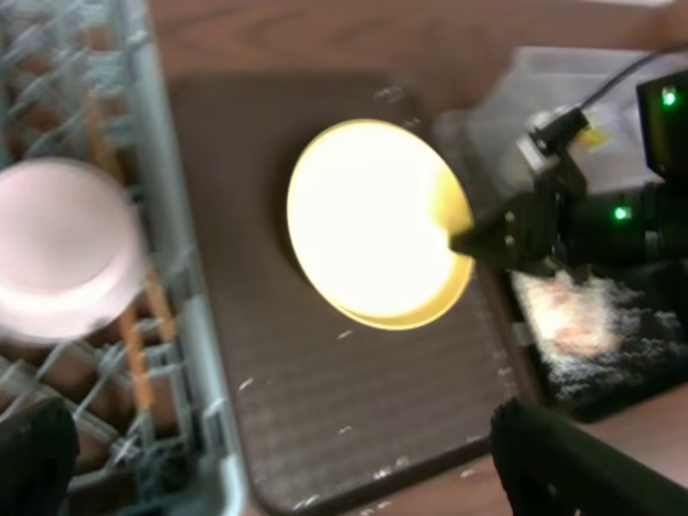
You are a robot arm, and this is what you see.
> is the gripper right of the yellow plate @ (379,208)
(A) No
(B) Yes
(A) No
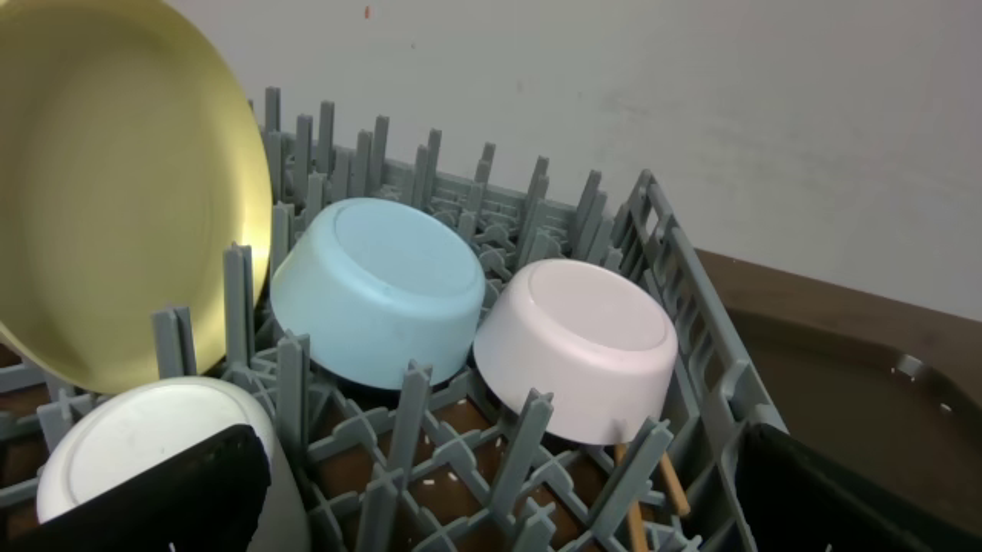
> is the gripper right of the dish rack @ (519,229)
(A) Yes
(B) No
(B) No
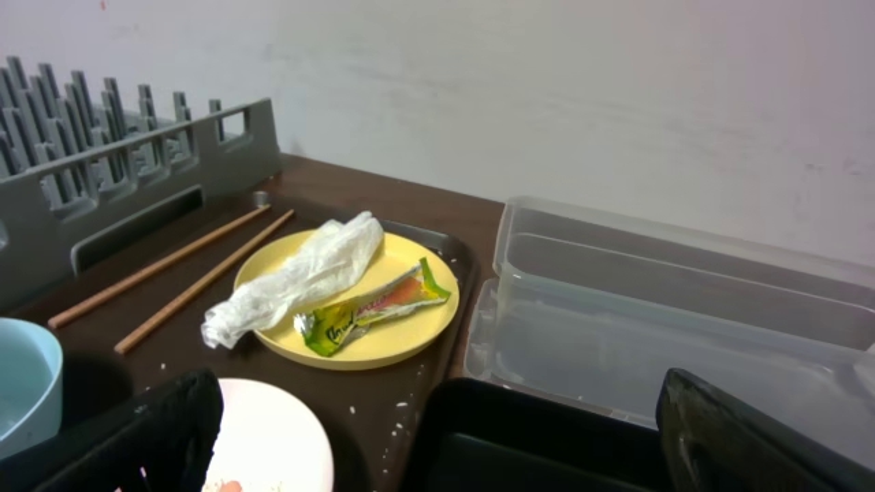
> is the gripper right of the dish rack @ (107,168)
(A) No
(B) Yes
(B) Yes
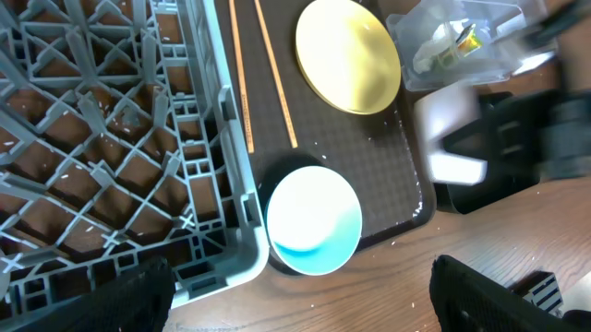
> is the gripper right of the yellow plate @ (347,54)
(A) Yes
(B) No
(B) No
